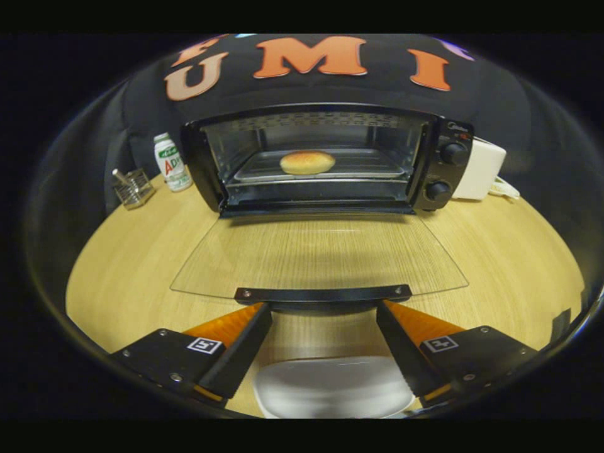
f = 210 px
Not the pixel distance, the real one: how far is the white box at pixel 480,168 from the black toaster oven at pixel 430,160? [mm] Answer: Around 165 mm.
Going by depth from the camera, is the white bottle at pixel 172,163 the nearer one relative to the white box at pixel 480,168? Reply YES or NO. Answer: NO.
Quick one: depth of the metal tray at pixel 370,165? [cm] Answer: Around 28.3 cm.
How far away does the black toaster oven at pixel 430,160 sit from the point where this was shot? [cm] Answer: Around 19.6 cm.
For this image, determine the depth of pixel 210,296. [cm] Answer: Around 19.8 cm.
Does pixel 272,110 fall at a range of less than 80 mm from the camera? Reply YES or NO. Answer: NO.
